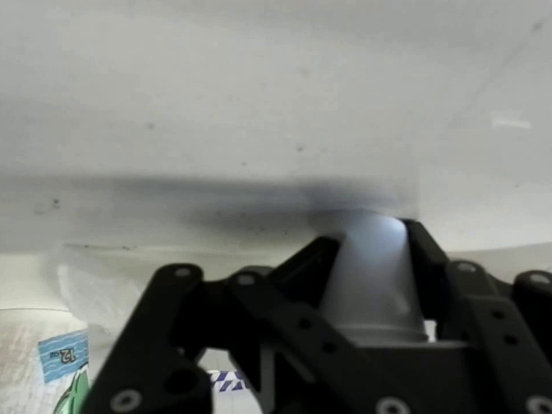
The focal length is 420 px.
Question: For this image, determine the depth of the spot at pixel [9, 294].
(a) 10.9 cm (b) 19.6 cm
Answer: b

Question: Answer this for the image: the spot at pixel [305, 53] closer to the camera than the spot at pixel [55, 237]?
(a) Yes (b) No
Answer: a

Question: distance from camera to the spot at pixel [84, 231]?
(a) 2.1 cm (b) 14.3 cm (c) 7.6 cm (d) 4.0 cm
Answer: b

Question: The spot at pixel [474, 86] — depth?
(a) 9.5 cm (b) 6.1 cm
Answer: a

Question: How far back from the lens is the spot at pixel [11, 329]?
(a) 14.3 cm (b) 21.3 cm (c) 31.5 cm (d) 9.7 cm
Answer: b

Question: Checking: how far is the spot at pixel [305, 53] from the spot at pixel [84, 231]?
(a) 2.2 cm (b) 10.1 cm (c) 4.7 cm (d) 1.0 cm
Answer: b

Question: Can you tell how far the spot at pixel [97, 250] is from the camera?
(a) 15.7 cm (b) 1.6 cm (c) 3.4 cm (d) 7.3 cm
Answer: a

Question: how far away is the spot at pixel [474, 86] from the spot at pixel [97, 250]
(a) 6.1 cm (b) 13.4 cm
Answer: b

